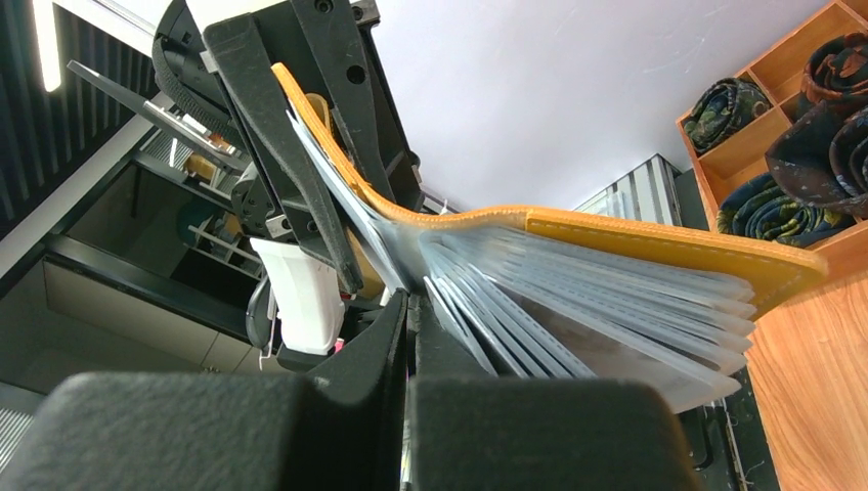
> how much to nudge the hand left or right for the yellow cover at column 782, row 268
About 6.8 centimetres to the right, I think.
